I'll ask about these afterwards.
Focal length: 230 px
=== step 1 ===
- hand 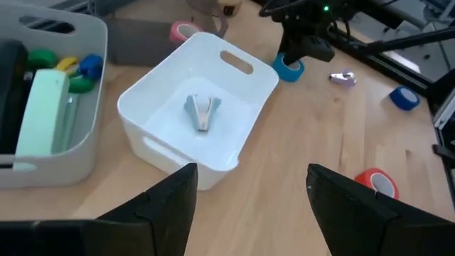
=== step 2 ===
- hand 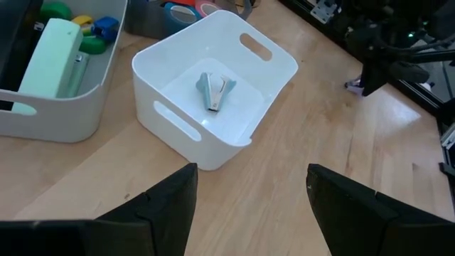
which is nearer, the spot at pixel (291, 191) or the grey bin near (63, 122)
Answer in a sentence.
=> Comparing the spot at pixel (291, 191) with the grey bin near (63, 122), the nearer to the camera is the grey bin near (63, 122).
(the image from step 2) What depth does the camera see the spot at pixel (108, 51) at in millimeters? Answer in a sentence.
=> The estimated depth of the spot at pixel (108, 51) from the camera is 303mm.
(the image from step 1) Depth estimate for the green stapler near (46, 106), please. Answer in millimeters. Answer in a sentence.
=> The green stapler near (46, 106) lies at roughly 234mm from the camera.
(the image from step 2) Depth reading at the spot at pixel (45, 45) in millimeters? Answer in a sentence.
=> Looking through the camera, the spot at pixel (45, 45) is about 219mm away.
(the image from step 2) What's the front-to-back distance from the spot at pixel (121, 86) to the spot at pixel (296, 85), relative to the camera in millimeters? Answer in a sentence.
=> Measured from the camera, the spot at pixel (296, 85) sits behind the spot at pixel (121, 86) by 148mm.
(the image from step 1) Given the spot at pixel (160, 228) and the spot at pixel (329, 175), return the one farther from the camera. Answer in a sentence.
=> Between the spot at pixel (160, 228) and the spot at pixel (329, 175), the object deeper in the scene is the spot at pixel (329, 175).
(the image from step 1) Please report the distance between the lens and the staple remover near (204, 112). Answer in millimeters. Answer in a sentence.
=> The camera is separated from the staple remover near (204, 112) by 329mm.
